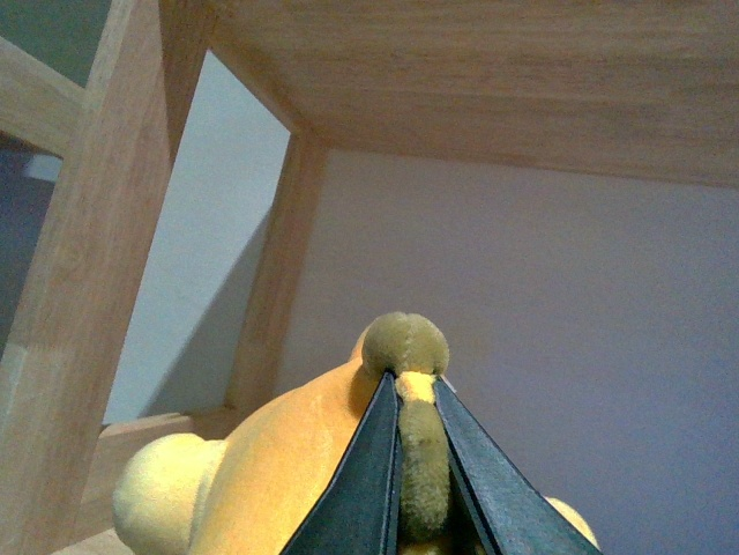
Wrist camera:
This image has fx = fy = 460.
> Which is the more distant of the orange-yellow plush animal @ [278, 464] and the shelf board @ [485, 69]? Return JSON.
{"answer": "shelf board"}
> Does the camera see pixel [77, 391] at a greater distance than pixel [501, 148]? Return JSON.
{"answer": false}
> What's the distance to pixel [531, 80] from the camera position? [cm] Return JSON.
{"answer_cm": 32.8}
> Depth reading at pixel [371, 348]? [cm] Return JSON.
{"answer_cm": 10.6}
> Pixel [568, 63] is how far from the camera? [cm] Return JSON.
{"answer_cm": 29.8}
